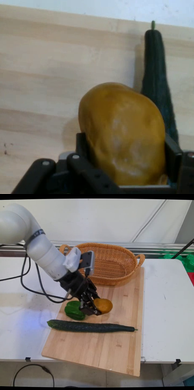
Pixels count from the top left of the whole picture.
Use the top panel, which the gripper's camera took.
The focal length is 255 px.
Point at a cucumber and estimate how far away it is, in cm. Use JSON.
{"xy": [156, 72], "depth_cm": 26.8}
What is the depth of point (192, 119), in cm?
29.0
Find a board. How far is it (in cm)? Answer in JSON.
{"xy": [23, 84], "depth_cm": 30.1}
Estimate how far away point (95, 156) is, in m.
0.156
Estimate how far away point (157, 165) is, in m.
0.151
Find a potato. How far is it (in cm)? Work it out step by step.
Position in the image: (122, 133)
Endpoints: (85, 135), (165, 132)
Apparent span = √((165 − 85)² + (135 − 132)²) = 80 px
Physical span ≈ 5.1 cm
Distance = focal length × physical span / apparent span = 255 × 5.1 / 80 = 16.3 cm
